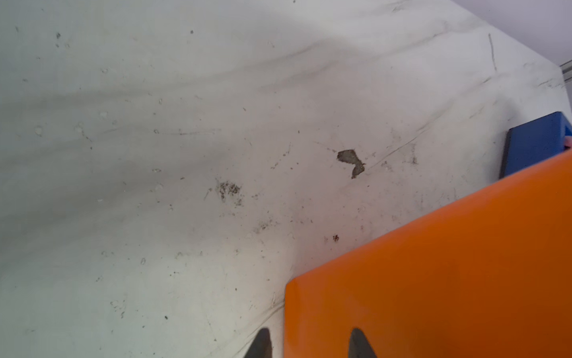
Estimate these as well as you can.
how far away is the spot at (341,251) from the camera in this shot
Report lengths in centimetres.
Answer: 23.2 centimetres
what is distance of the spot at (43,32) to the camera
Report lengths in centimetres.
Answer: 19.2 centimetres
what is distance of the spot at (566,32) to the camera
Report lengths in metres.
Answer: 0.480 metres
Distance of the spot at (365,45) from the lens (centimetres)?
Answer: 30.6 centimetres
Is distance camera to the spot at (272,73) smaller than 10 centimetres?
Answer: no
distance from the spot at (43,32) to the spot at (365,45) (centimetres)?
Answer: 27.6 centimetres
